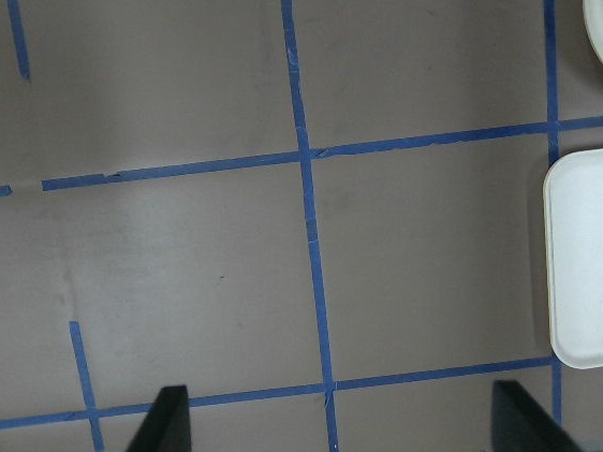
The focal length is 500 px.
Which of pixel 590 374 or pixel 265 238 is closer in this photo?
pixel 265 238

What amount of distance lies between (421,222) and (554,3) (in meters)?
0.232

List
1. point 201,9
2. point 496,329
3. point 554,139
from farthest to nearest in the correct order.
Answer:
point 496,329, point 554,139, point 201,9

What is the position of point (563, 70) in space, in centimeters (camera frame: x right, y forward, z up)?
(24.4, 46.1, 14.5)

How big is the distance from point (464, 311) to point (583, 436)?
19.9cm

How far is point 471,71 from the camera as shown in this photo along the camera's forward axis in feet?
1.507

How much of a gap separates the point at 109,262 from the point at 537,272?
1.385 feet

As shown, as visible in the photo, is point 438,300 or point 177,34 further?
point 438,300

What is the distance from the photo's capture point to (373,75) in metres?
0.458

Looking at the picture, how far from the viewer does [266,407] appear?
0.523 meters

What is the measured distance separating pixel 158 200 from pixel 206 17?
0.173 meters

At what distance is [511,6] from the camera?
44.9 cm

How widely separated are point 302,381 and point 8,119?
1.246 ft

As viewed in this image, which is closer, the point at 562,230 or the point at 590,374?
the point at 562,230

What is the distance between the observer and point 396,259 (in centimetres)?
49.4

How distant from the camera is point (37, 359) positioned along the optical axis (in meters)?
0.506

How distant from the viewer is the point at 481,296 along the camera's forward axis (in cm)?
50.4

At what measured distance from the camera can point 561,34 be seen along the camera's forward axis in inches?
17.90

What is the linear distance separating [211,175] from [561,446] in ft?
1.313

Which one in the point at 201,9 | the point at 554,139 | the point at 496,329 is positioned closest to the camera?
the point at 201,9

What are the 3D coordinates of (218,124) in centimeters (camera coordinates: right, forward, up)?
(-7.8, 46.3, 9.5)

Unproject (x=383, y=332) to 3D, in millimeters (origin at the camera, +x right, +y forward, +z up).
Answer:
(83, 509, -108)

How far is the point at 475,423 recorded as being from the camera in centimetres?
53.2
